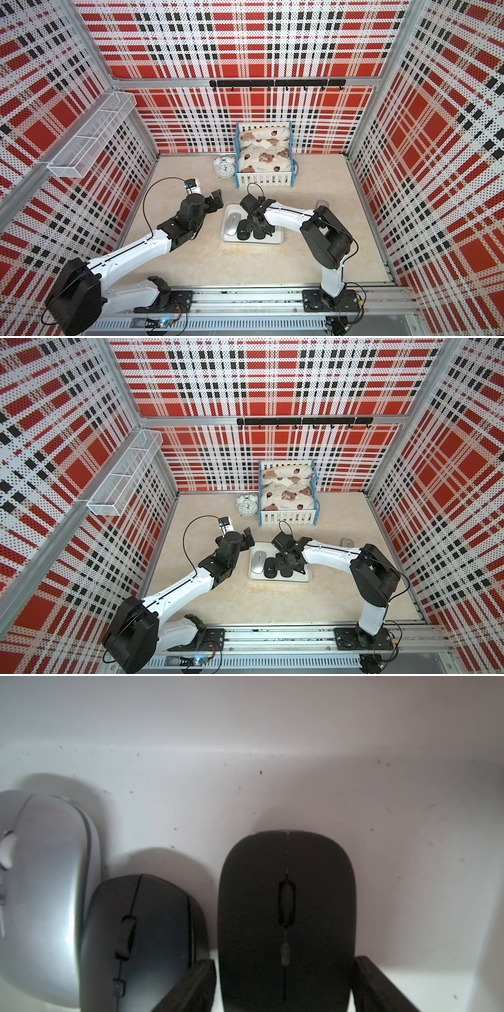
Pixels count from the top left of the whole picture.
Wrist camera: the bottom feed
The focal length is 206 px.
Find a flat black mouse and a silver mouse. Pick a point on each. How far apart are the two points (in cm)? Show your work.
Flat black mouse: at (286, 899), depth ~ 8.1 cm
Silver mouse: at (38, 882), depth ~ 8.9 cm
Gap across the image ~ 10.7 cm
Depth gap = 8.9 - 8.1 = 0.8 cm
Distance = sqrt(gap across the image**2 + depth gap**2) = sqrt(10.7**2 + 0.8**2) = 10.7 cm
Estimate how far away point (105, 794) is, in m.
0.102
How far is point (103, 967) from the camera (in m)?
0.088
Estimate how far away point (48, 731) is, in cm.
9.7
